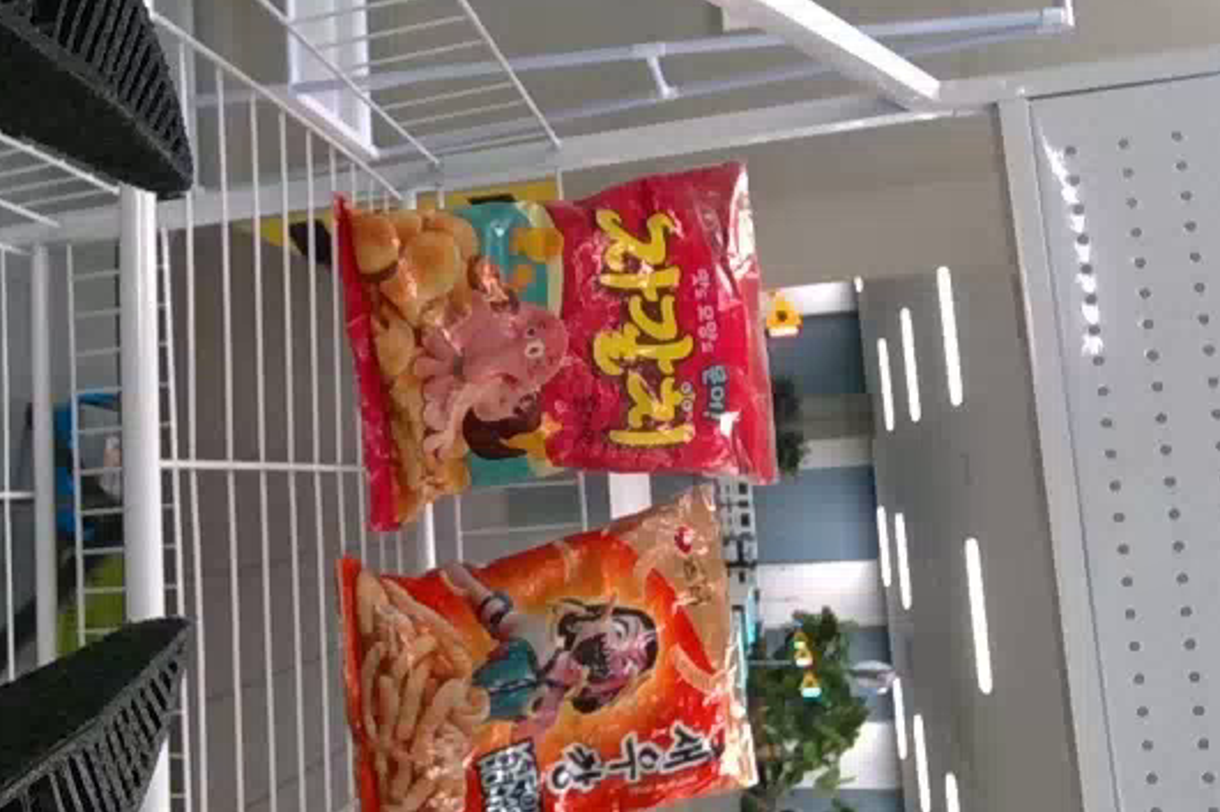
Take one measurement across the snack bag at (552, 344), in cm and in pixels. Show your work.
Physical span ~ 21.5 cm
Endpoints: (356, 365), (759, 322)
Span in pixels = sqrt((759 - 356)**2 + (365 - 322)**2) = 405 px
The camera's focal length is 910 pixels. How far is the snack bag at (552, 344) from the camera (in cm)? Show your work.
Depth = focal length * physical span / span in pixels = 910 * 21.5 / 405 = 48.3 cm
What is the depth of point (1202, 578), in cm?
44.4
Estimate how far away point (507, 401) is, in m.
0.463
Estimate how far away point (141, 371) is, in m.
0.304
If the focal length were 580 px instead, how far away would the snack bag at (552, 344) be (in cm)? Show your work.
Depth = focal length * physical span / span in pixels = 580 * 21.5 / 405 = 30.8 cm
